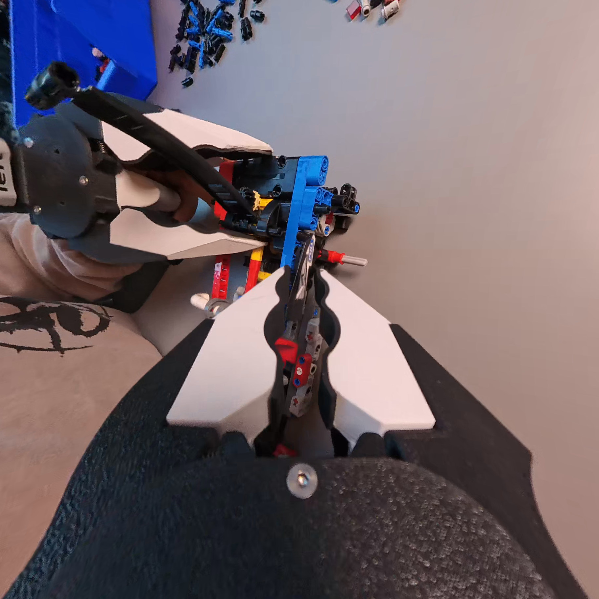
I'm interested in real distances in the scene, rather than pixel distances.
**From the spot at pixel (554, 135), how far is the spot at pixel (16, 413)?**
I get 419 mm.

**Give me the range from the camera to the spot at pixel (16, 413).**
It's roughly 237 mm from the lens.

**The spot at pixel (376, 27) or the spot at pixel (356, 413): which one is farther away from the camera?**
Looks like the spot at pixel (376, 27).

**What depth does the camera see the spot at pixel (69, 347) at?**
294 mm.

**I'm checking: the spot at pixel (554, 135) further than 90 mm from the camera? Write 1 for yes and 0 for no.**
1

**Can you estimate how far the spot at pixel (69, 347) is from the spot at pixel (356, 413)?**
Roughly 348 mm.

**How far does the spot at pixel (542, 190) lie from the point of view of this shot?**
Somewhere near 121 mm.

